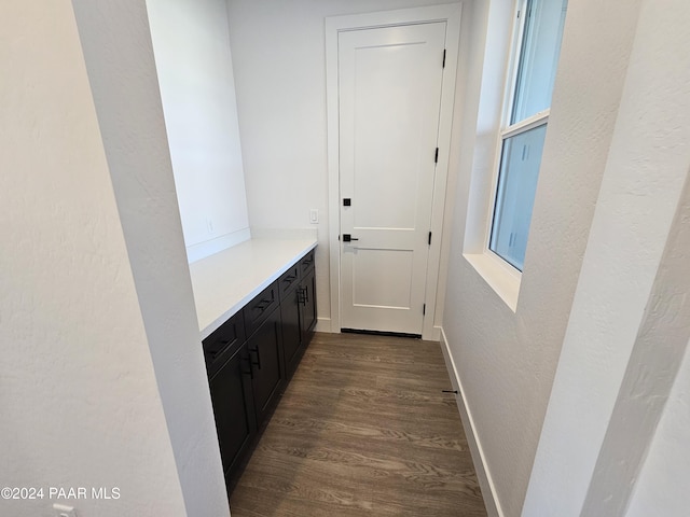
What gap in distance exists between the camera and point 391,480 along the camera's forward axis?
1.38 m

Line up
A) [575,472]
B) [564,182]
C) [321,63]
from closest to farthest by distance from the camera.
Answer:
[575,472] < [564,182] < [321,63]

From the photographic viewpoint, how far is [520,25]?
4.98 ft

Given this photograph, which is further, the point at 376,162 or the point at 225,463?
the point at 376,162

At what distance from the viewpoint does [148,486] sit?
0.78 m

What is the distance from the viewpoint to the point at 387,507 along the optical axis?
1.27 meters

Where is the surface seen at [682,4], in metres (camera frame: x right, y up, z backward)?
(0.50, 0.37, -0.41)

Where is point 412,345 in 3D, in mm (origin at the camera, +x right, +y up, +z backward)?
(609, -785, -2523)

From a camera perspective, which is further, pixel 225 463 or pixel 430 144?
pixel 430 144

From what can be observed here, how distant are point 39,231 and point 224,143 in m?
1.82

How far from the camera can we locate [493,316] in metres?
1.33

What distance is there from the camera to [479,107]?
170 centimetres

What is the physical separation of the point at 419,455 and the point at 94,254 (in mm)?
1688

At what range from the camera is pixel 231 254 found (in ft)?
6.63

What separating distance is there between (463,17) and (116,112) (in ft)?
7.67

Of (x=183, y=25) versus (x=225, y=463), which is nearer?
(x=225, y=463)

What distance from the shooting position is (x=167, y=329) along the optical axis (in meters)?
0.66

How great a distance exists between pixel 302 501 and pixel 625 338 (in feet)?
4.73

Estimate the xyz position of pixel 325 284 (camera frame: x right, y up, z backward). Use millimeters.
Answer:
(-188, -249, -2627)

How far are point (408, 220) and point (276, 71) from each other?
1.60 m

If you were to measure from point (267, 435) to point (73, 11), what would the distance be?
72.8 inches

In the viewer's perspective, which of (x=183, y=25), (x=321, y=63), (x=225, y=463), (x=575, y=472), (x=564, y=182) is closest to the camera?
(x=575, y=472)

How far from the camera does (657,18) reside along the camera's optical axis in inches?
17.8
